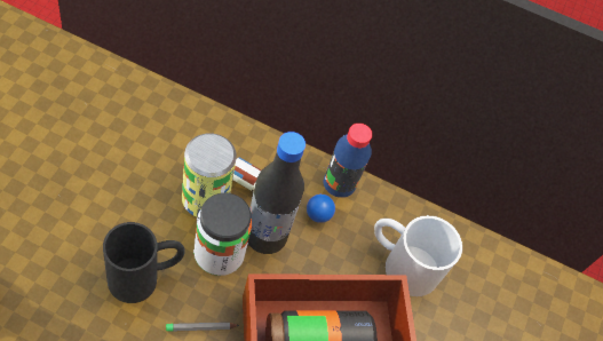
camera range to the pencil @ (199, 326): 97 cm
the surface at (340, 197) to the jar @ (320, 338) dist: 25 cm
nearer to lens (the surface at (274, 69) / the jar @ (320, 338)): the jar @ (320, 338)
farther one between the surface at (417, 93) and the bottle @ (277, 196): the surface at (417, 93)
